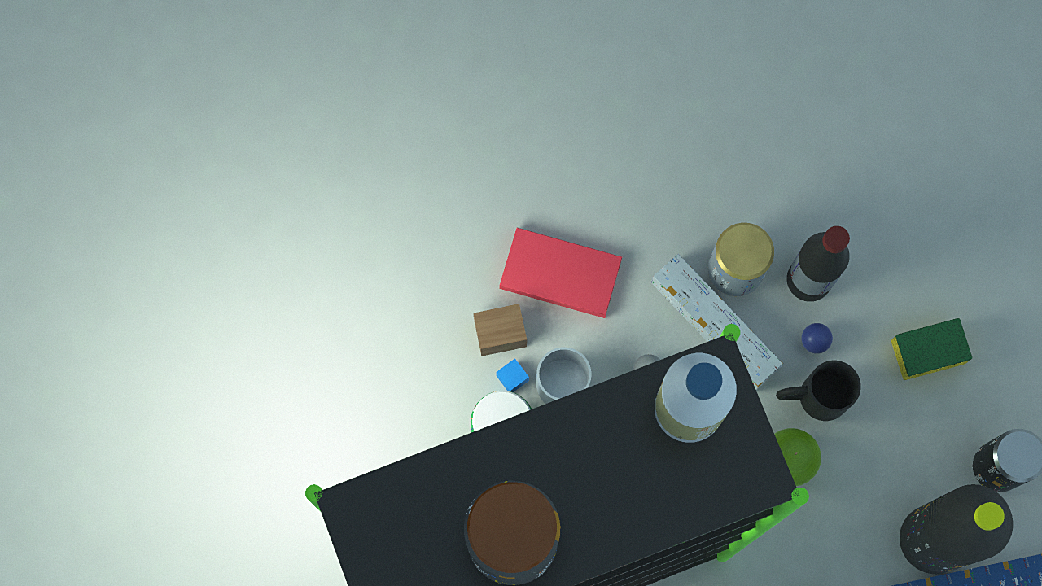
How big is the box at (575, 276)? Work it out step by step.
True size ≈ 14.2 cm
Opposite edges: (508, 257), (613, 287)
Size in pixels = √((613 − 508)² + (287 − 257)²) = 109 px
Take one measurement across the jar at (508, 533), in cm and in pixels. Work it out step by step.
True size ≈ 8.0 cm
Opposite edges: (464, 533), (559, 533)
Size in pixels = 559 − 464 = 95 px
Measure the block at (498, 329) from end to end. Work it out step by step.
True size ≈ 6.0 cm
Opposite edges: (477, 334), (524, 325)
Size in pixels = √((524 − 477)² + (334 − 325)²) = 48 px
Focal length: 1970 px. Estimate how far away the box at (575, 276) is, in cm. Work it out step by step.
Distance from the camera = focal length × true size / size in pixels = 1970 × 14.2 / 109 = 256.6 cm
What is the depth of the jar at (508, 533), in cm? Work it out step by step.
Distance from the camera = focal length × true size / size in pixels = 1970 × 8.0 / 95 = 165.9 cm
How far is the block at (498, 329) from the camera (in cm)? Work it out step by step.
Distance from the camera = focal length × true size / size in pixels = 1970 × 6.0 / 48 = 246.2 cm
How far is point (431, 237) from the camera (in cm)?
259.2
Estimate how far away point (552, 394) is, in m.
2.544
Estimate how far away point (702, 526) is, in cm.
179.9
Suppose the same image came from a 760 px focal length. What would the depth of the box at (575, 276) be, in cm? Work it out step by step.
Distance from the camera = focal length × true size / size in pixels = 760 × 14.2 / 109 = 99.0 cm
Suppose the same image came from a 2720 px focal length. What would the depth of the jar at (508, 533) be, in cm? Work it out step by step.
Distance from the camera = focal length × true size / size in pixels = 2720 × 8.0 / 95 = 229.1 cm
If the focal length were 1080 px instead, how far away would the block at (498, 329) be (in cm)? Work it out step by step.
Distance from the camera = focal length × true size / size in pixels = 1080 × 6.0 / 48 = 135.0 cm
